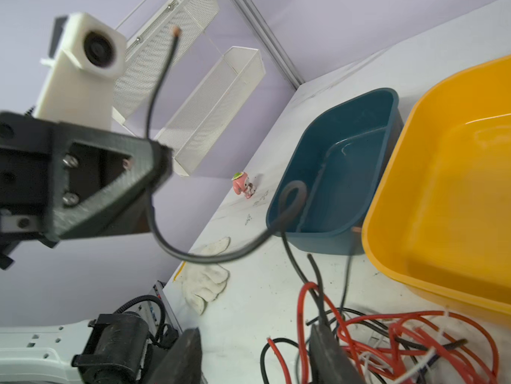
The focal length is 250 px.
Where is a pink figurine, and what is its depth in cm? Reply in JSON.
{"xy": [240, 182], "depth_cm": 57.8}
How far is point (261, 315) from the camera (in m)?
0.36
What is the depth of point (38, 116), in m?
0.16
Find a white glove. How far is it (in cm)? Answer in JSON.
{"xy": [203, 279], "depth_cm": 50.0}
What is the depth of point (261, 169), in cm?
64.9
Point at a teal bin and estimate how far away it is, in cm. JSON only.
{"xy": [340, 158], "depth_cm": 44.2}
